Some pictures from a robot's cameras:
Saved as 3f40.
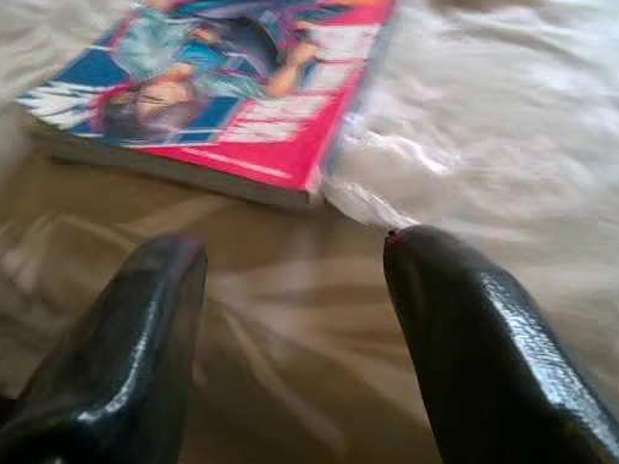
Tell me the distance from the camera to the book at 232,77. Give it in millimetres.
256 millimetres
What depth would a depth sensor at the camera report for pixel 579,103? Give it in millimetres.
273 millimetres
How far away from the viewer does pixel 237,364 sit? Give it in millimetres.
205 millimetres
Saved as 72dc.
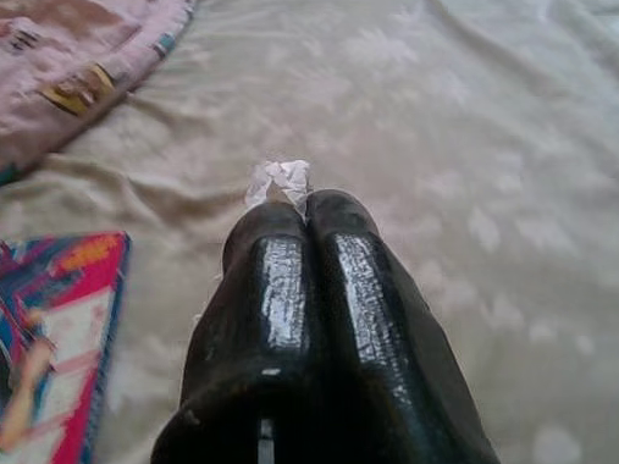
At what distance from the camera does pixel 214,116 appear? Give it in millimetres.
468 millimetres
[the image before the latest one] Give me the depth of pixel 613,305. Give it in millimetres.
190 millimetres
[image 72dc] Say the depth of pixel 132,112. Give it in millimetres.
472 millimetres
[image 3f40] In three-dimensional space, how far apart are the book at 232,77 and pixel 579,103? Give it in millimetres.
189 millimetres
